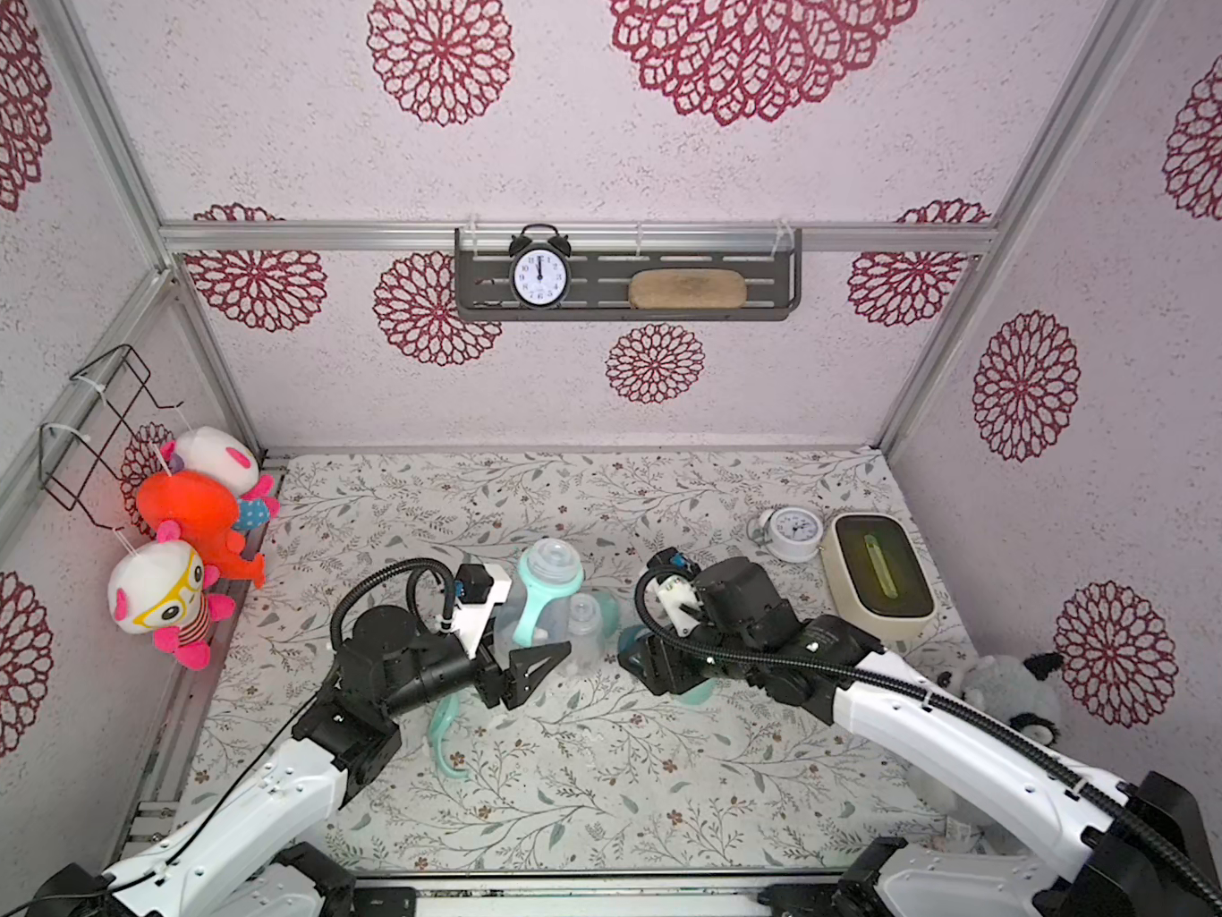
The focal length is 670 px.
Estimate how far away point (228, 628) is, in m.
1.017
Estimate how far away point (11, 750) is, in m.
0.711
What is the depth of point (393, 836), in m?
0.821
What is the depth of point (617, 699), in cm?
93.3
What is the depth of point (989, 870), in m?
0.551
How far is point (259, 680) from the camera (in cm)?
95.2
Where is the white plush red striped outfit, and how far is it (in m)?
(162, 585), 0.817 m
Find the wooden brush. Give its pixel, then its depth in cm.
(648, 289), 92.2 cm
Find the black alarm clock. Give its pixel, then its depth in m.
(540, 268), 0.912 m
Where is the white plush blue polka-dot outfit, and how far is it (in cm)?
(215, 454), 95.5 cm
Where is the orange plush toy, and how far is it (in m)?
(200, 504), 0.908 m
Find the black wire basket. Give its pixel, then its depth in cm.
(84, 456), 77.1 cm
